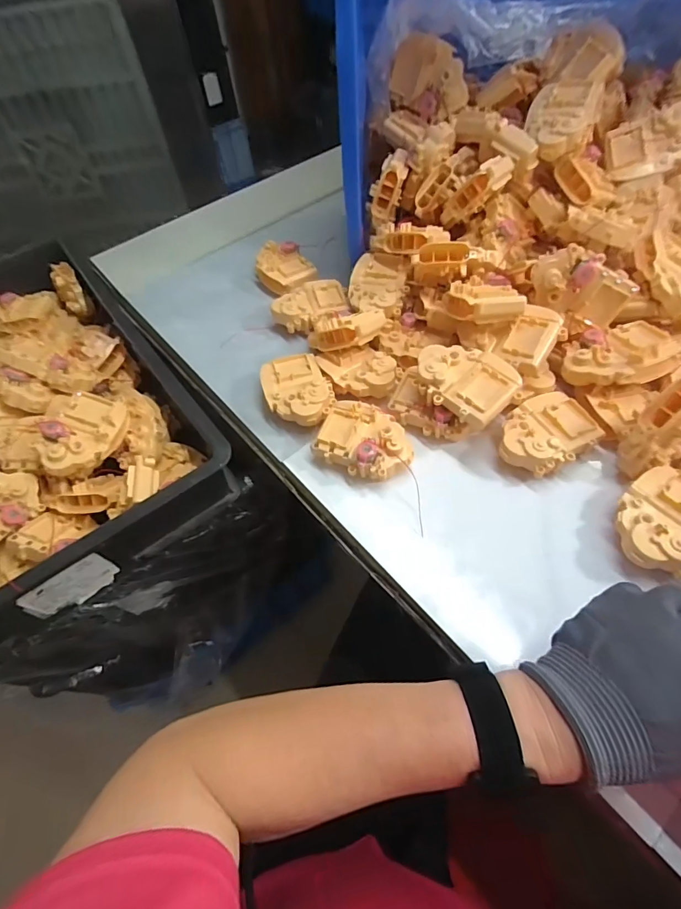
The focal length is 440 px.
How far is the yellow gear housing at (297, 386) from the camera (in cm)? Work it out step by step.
Opposite edges: (262, 391), (334, 391)
True size: about 8.0 cm
Size in the image = 334 - 262 = 72 px
Depth = focal length * true size / size in the image = 440 * 8.0 / 72 = 48.9 cm
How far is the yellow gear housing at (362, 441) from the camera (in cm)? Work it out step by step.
Opposite edges: (322, 422), (410, 465)
True size: about 10.0 cm
Size in the image = sqrt((410 - 322)^2 + (465 - 422)^2) = 98 px
Depth = focal length * true size / size in the image = 440 * 10.0 / 98 = 44.9 cm
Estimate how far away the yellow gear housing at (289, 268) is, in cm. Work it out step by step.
Opposite edges: (254, 269), (316, 269)
True size: about 8.7 cm
Size in the image = 316 - 254 = 62 px
Depth = focal length * true size / size in the image = 440 * 8.7 / 62 = 61.7 cm
